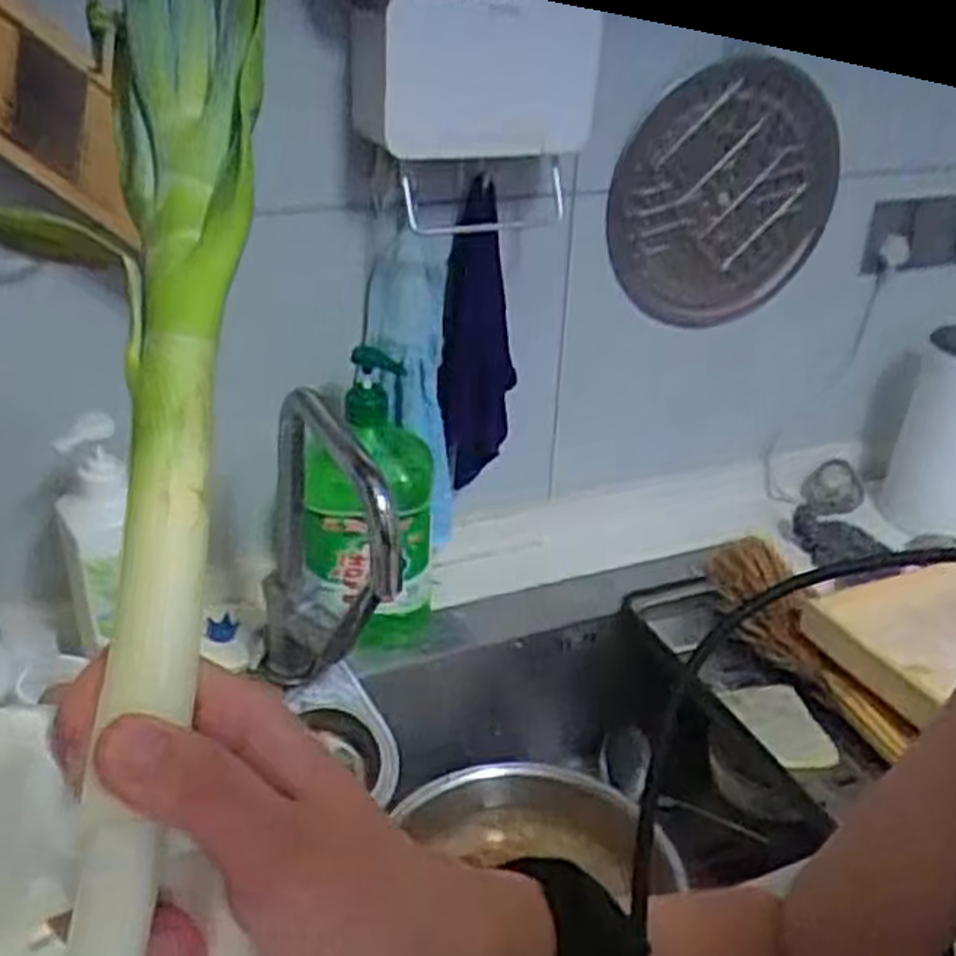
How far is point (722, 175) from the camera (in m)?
1.12
